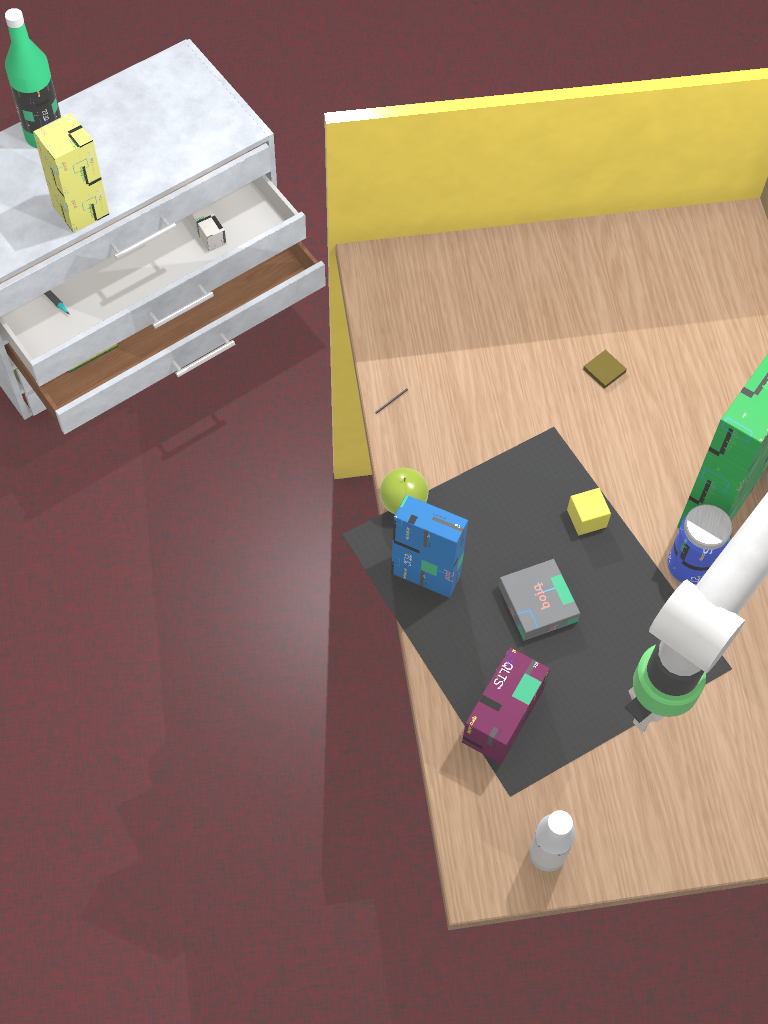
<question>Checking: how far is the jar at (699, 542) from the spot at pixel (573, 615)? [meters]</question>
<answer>0.20</answer>
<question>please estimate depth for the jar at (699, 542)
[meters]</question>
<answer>2.04</answer>
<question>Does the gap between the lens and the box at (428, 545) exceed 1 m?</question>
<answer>Yes.</answer>
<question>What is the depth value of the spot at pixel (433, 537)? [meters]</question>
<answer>1.99</answer>
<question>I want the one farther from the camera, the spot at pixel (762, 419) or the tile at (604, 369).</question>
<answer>tile at (604, 369)</answer>
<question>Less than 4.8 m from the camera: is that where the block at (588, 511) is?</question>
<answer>Yes.</answer>
